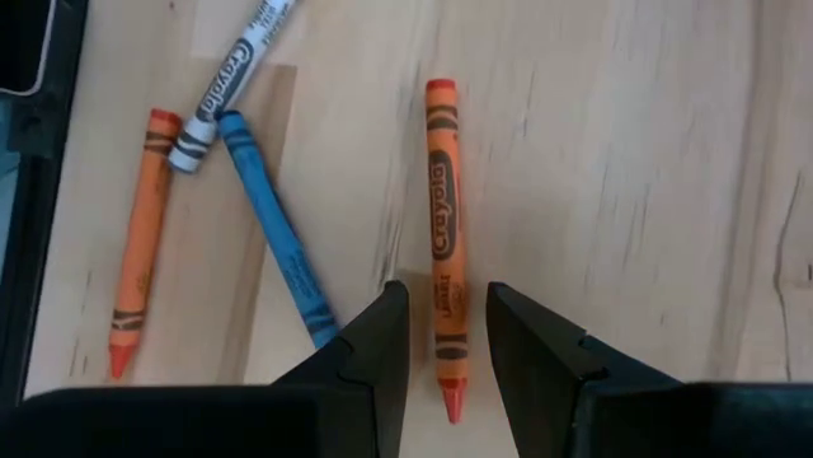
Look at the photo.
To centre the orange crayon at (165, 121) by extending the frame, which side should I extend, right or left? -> left
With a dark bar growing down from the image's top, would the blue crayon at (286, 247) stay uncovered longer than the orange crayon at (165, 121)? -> yes
